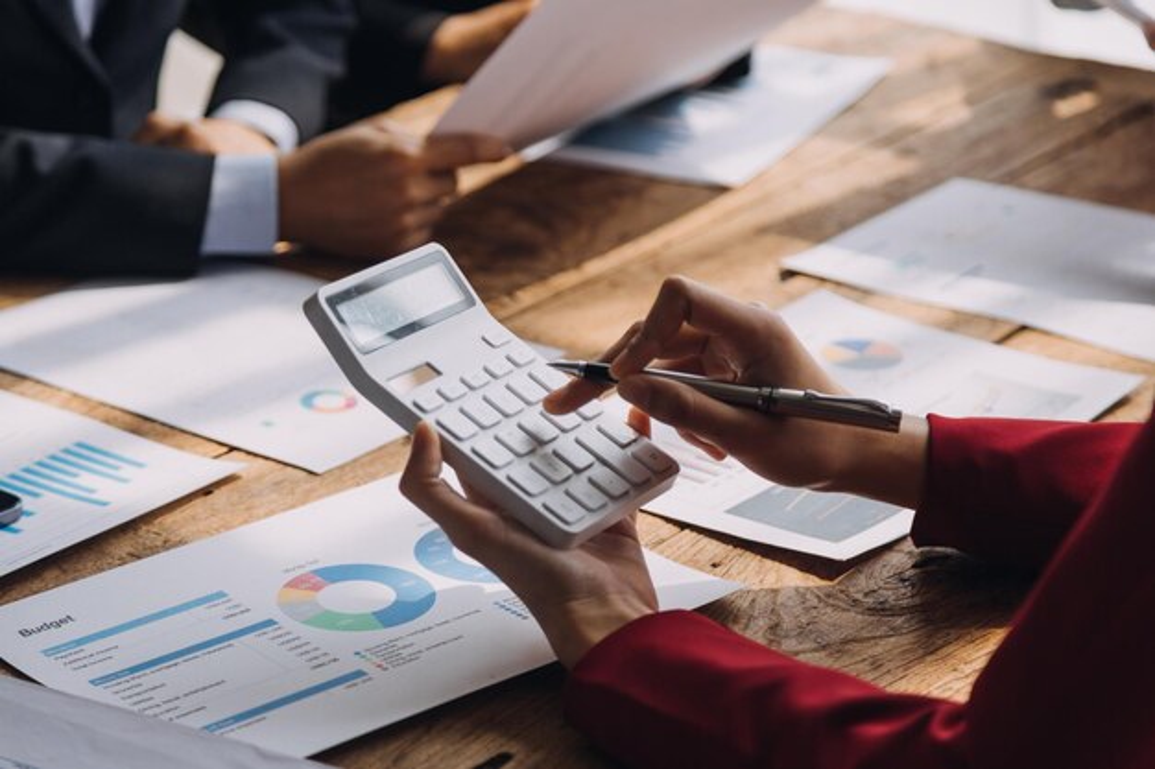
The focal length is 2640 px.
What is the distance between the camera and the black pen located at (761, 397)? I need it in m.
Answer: 1.123
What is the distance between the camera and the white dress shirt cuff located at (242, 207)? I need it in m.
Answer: 1.491
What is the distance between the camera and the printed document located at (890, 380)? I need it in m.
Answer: 1.311
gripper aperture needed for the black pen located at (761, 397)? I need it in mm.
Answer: 9
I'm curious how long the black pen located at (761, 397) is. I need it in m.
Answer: 0.150
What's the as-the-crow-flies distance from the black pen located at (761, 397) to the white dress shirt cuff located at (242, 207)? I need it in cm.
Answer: 46.7
